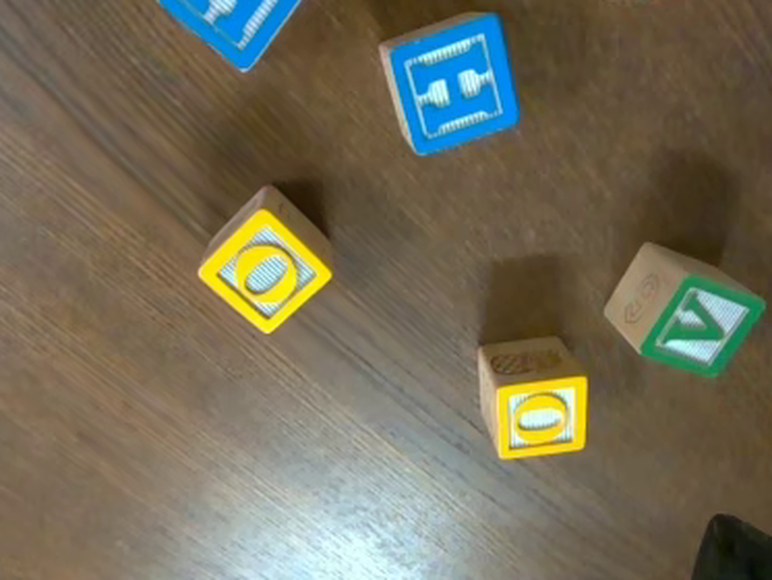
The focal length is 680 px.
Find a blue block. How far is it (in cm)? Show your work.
Position in the image: (448, 69)
Edges: (395, 102), (507, 65)
Span in the image = sqrt((507 - 395)^2 + (102 - 65)^2) = 118 px
Real span ≈ 3.1 cm
Depth = focal length * real span / span in the image = 680 * 3.1 / 118 = 17.9 cm
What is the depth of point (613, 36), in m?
0.21
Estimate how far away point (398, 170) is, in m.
0.22
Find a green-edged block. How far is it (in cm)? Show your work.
Position in the image: (708, 317)
Edges: (677, 366), (728, 288)
Span in the image = sqrt((728 - 677)^2 + (366 - 288)^2) = 93 px
Real span ≈ 2.9 cm
Depth = focal length * real span / span in the image = 680 * 2.9 / 93 = 21.2 cm
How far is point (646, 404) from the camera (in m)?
0.26
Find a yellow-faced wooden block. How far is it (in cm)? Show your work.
Position in the image: (530, 371)
Edges: (528, 339), (541, 455)
Span in the image = sqrt((541 - 528)^2 + (455 - 339)^2) = 117 px
Real span ≈ 4.1 cm
Depth = focal length * real span / span in the image = 680 * 4.1 / 117 = 23.8 cm
